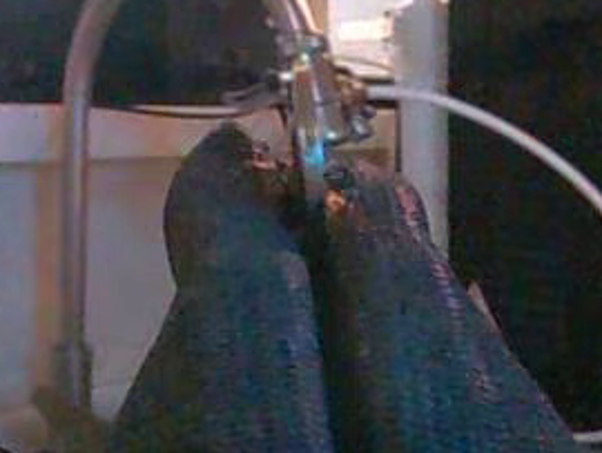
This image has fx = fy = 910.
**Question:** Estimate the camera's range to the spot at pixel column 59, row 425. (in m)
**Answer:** 0.515 metres.

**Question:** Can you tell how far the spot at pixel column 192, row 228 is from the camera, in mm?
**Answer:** 83 millimetres.

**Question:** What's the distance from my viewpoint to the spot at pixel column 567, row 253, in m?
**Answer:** 0.665 metres.

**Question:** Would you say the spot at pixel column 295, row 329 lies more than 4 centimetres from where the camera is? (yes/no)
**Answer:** Yes.

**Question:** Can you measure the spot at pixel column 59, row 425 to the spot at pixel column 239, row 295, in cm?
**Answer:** 47.7 centimetres.

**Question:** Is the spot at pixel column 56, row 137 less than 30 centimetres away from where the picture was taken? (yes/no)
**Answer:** No.

